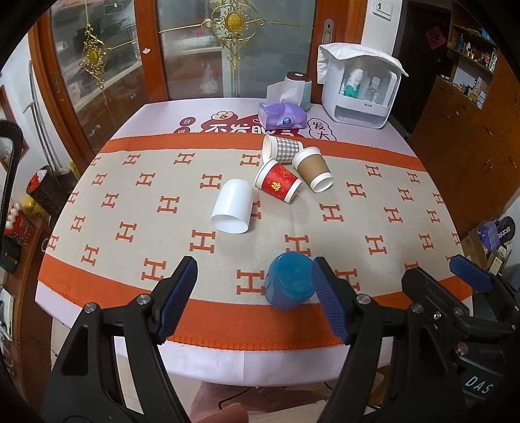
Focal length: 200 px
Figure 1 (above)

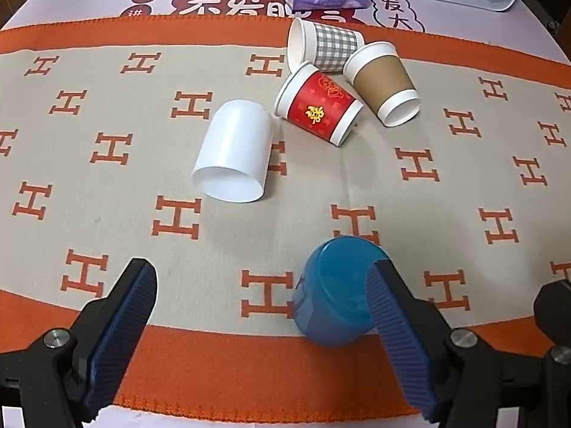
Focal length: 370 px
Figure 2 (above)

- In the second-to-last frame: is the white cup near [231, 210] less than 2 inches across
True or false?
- False
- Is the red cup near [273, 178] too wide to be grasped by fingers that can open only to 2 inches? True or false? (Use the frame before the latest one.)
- True
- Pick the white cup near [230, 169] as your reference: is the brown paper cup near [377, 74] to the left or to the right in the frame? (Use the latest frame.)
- Right
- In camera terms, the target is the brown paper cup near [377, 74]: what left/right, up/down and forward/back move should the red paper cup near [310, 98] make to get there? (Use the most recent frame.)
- 3.4 inches to the right, 1.5 inches up, 1.2 inches forward
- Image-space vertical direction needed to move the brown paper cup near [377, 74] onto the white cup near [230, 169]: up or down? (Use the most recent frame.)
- Down
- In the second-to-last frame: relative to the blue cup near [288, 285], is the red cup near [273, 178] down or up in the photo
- Up
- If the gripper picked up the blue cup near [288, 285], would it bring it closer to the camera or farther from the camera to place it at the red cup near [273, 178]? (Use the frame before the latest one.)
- Farther
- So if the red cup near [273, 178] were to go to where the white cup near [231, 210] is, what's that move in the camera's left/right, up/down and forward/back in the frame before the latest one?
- 3.0 inches to the left, 2.5 inches down, 2.1 inches back
